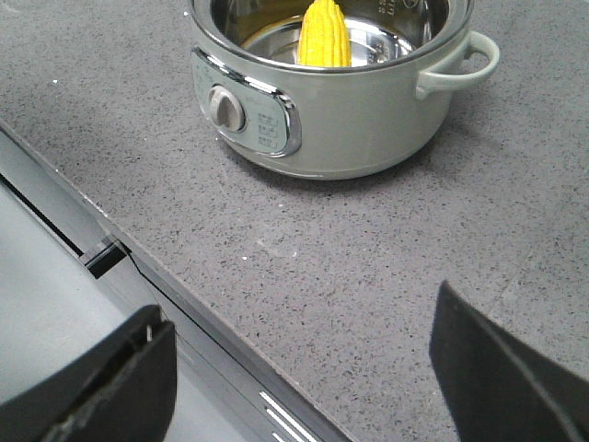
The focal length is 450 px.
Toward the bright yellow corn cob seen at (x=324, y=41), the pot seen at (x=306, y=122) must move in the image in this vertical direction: up.
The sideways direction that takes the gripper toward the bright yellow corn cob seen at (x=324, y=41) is right.
